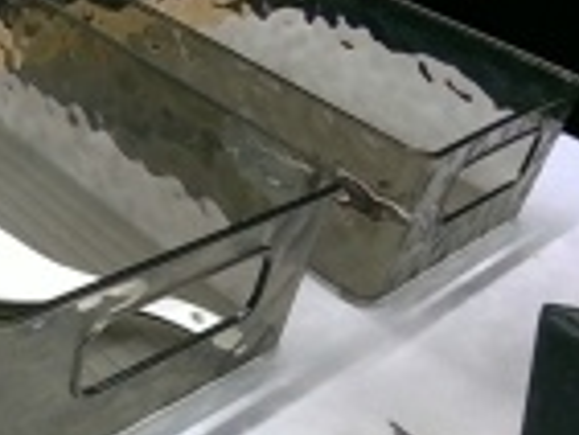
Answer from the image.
**Question:** Kindly provide the distance between the point at (x=326, y=297) and the point at (x=293, y=186). [cm] No need to be exact.
**Answer:** 8 centimeters

**Question:** How do the point at (x=441, y=293) and the point at (x=293, y=186) compare, which is closer to the camera?
**Answer:** the point at (x=293, y=186)

**Question:** Guess how far the point at (x=326, y=297) is from the lens. [cm] No need to be exact.
**Answer:** 39 centimeters

**Question:** Camera-to-point at (x=568, y=428) range (cm)? No need to be exact.
**Answer:** 9 centimeters

**Question:** Out of the point at (x=260, y=244) and the point at (x=273, y=338), which one is the farther away?
**Answer:** the point at (x=273, y=338)

**Question:** I'd like the distance from the camera to the point at (x=129, y=104). [cm] No need to be exact.
**Answer:** 38 centimeters

**Question:** Let me check the distance from the point at (x=568, y=428) to the point at (x=273, y=338). [cm] No need to be exact.
**Answer:** 26 centimeters

